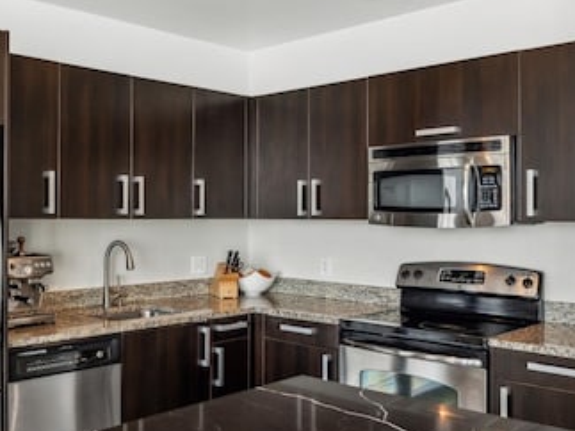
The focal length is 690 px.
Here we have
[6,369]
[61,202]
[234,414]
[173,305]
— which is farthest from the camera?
[173,305]

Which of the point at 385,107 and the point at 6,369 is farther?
the point at 385,107

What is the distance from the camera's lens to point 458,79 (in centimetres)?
350

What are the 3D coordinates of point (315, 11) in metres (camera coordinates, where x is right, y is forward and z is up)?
(0.15, 3.92, 1.14)

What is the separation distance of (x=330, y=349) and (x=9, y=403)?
1613 mm

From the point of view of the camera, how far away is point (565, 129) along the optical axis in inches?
124

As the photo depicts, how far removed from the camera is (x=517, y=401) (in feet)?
9.76

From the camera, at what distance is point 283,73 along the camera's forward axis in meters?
4.64

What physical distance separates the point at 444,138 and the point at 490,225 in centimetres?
51

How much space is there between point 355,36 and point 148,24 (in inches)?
49.1

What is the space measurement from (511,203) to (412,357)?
831 mm

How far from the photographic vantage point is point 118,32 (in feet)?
13.1

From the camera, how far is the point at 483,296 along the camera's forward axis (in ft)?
12.2

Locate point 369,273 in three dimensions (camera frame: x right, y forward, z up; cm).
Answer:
(48, 428, -35)

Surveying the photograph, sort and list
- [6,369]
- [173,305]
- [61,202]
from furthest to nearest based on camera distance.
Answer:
[173,305]
[61,202]
[6,369]

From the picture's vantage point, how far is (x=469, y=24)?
3.83 m

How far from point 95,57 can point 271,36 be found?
1.16 metres

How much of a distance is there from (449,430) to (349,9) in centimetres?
278

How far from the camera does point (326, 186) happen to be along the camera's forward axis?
402cm

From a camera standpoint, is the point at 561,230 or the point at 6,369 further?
the point at 561,230

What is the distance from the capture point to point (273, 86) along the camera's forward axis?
15.5 feet

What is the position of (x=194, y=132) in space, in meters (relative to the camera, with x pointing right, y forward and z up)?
(-0.55, 4.03, 0.49)

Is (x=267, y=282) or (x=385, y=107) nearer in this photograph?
(x=385, y=107)
